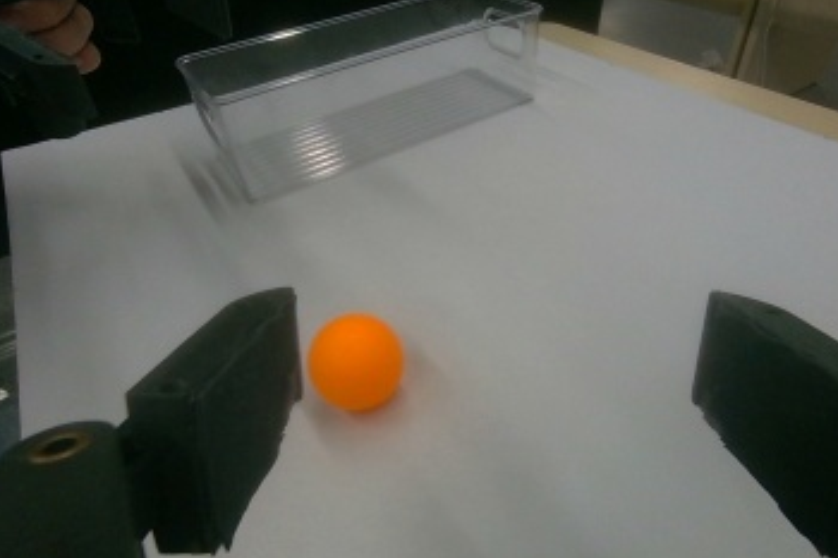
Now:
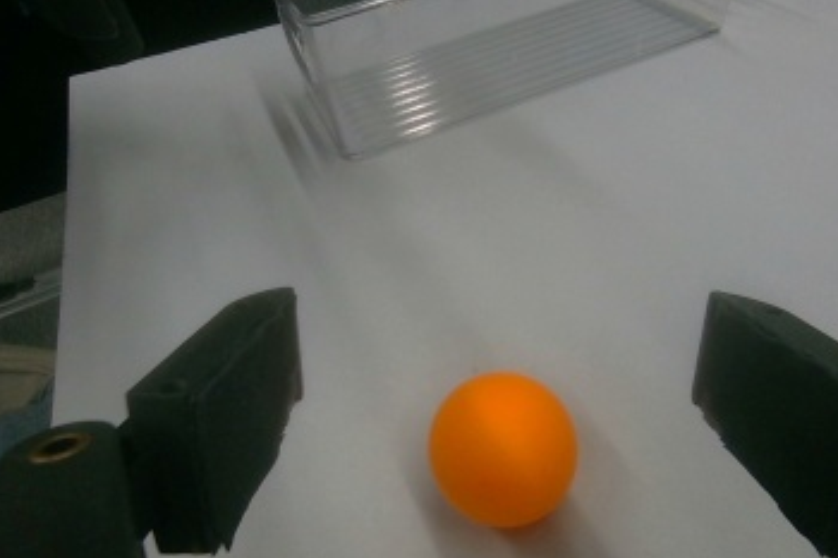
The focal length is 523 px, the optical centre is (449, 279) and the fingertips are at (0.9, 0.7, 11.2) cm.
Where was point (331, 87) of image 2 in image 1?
[237, 151]
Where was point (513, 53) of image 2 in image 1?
[381, 121]
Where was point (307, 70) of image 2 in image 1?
[217, 139]
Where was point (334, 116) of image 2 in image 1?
[240, 172]
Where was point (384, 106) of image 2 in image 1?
[280, 163]
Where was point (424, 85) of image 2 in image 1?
[311, 146]
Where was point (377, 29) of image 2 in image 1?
[271, 107]
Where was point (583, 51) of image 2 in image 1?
[433, 117]
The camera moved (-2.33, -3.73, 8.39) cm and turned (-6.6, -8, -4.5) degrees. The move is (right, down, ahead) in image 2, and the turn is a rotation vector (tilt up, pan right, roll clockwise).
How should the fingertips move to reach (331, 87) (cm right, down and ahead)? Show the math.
In image 1: (237, 151)
Lens distortion: small
Without the rotation = (237, 151) rotated by (6.6, 8, 4.5) degrees = (325, 79)
Shift in y = 79 - 87 = -8 px, too small to triangulate
Depth by eye ≈ 24.5 cm
Right of the camera = (x - centre x) · depth / focal length = (331 - 449) · 24.5 / 523 = -5.5 cm
Down from the camera = (y - centre y) · depth / focal length = (87 - 279) · 24.5 / 523 = -9.0 cm
Offset = (right, down, depth) - fingertips = (-5.5, -9.0, 24.5) - (0.9, 0.7, 11.2) = (-6.4, -9.7, 13.3) cm
Would the fingertips close on that exact spot? no
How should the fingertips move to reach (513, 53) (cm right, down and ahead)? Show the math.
In image 1: (381, 121)
Lens distortion: small
Without the rotation = (381, 121) rotated by (6.6, 8, 4.5) degrees = (469, 52)
Shift in x = 469 - 513 = -44 px
Pixels from centre = 469 - 449 = 20 px
Depth = (focal length · move right - pixels from centre · move ahead) / shift = (523 · (-2.33) - 20 · 8.39) / (-44) = (-1218.59 - 167.8) / (-44) = -1386.39 / (-44) = 31.5 cm
Right of the camera = (x - centre x) · depth / focal length = (513 - 449) · 31.5 / 523 = 3.9 cm
Down from the camera = (y - centre y) · depth / focal length = (53 - 279) · 31.5 / 523 = -13.6 cm
Offset = (right, down, depth) - fingertips = (3.9, -13.6, 31.5) - (0.9, 0.7, 11.2) = (3.0, -14.3, 20.3) cm
Would the fingertips close on that exact spot? no
